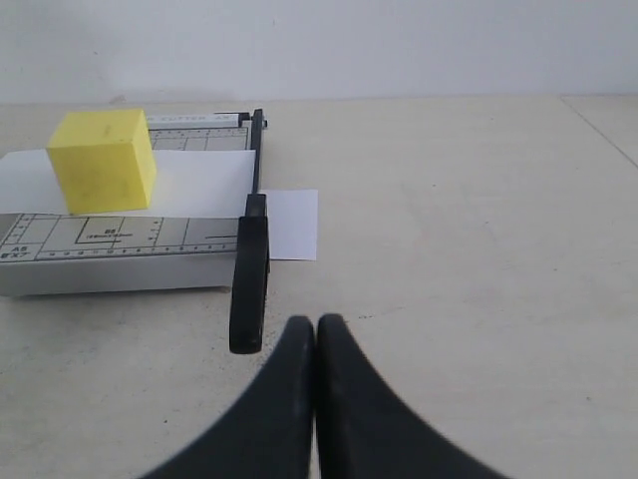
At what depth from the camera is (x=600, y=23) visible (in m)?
0.617

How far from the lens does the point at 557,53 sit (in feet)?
2.098

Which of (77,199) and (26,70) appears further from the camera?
(26,70)

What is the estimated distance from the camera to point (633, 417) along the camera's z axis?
0.292 m

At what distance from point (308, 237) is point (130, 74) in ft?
1.230

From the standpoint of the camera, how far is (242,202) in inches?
15.95

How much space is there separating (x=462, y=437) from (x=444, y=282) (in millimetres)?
126

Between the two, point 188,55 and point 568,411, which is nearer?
point 568,411

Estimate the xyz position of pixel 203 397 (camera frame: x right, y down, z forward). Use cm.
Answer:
(-7.0, 10.9, 30.4)

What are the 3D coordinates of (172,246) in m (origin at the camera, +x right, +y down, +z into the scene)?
(-0.105, 0.020, 0.359)

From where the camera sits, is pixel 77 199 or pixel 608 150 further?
pixel 608 150

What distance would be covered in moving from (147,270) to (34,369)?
0.302ft

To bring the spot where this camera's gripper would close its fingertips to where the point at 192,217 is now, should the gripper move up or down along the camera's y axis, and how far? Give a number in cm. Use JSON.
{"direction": "up", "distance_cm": 3.4}

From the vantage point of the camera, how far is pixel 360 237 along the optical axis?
42.9 cm

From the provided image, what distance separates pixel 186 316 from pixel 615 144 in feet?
1.653

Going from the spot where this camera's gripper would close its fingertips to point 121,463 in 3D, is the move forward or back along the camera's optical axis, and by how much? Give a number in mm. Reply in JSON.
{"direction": "forward", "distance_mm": 151}

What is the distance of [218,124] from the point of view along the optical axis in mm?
513

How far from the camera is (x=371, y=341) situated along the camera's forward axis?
0.337 meters

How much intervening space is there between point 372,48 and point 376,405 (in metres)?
0.605

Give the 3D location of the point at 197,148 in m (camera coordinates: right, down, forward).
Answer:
(-0.117, -0.070, 0.481)

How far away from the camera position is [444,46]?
2.063ft

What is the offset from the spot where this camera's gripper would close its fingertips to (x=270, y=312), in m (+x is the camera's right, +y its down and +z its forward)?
(-0.034, 0.036, 0.239)

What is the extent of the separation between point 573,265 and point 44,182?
1.475ft

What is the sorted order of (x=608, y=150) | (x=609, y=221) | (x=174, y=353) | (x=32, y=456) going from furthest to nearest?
(x=608, y=150), (x=609, y=221), (x=174, y=353), (x=32, y=456)

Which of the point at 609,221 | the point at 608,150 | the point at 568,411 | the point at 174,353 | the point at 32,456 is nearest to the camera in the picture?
the point at 32,456

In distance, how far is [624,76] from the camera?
0.661 metres

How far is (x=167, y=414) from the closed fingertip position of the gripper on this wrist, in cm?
21.3
